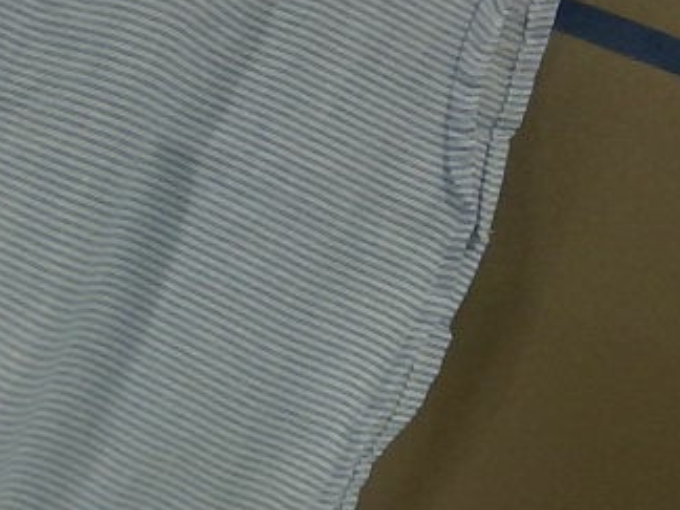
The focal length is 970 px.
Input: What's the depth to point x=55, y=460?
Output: 0.243 meters
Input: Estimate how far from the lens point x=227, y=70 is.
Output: 0.240 meters
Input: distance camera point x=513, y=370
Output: 0.278 meters
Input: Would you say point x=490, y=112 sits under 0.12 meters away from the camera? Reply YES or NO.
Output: NO
